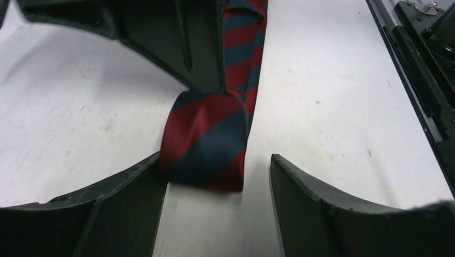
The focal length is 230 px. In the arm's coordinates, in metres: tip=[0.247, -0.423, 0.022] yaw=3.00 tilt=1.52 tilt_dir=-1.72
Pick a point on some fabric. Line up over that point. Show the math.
Fabric: at (207, 128)
Where the gripper would land: (218, 157)
Offset right in the picture: about -0.008 m
Offset up in the picture: about 0.002 m
Picture right, in the arm's axes = (cos(yaw), sin(yaw)) = (cos(3.00), sin(3.00)) = (-0.990, 0.141)
Picture up, in the arm's axes = (-sin(yaw), cos(yaw)) = (-0.141, -0.990)
Move = offset right * picture right + offset up * picture up = -0.008 * (-0.990, 0.141) + 0.002 * (-0.141, -0.990) = (0.008, -0.003) m
Target = tip + move = (0.247, -0.423) + (0.008, -0.003) = (0.255, -0.426) m
Length of the move = sqrt(0.008^2 + (-0.003)^2) = 0.009 m
Lined up to begin with (within 0.02 m)? 0.009 < 0.02, so yes
